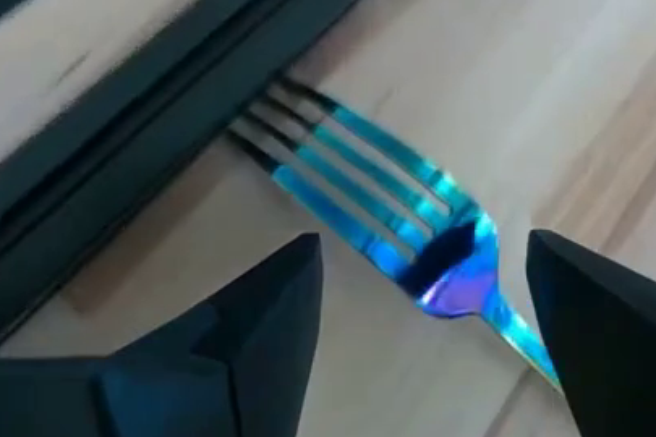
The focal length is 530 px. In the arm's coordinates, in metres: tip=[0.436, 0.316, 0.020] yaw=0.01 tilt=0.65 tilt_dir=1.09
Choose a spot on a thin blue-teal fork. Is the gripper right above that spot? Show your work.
Thin blue-teal fork: pixel (387, 209)
Spot straight below the gripper: (424, 256)
Offset right in the picture ~ -0.009 m
Offset up in the picture ~ 0.009 m
Picture right, in the arm's axes = (cos(yaw), sin(yaw)) = (cos(0.01), sin(0.01)) = (1.000, 0.010)
Picture up, in the arm's axes = (-sin(yaw), cos(yaw)) = (-0.010, 1.000)
Move = offset right * picture right + offset up * picture up = -0.009 * (1.000, 0.010) + 0.009 * (-0.010, 1.000) = (-0.009, 0.009) m
Goal = tip + move = (0.436, 0.316) + (-0.009, 0.009) = (0.427, 0.325) m
Distance to move = sqrt((-0.009)**2 + 0.009**2) = 0.013 m
Lined up (within 0.02 m)? 0.013 < 0.02, so yes
